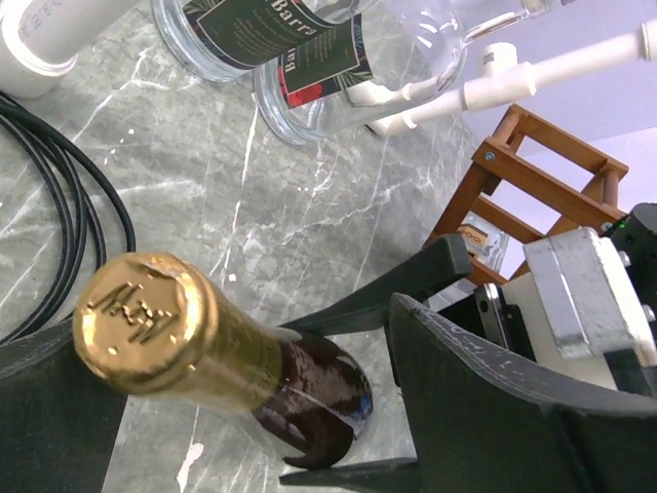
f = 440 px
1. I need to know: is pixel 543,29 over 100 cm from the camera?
no
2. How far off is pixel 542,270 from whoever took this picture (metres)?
around 0.162 m
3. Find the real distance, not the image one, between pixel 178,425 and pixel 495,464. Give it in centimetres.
around 25.5 cm
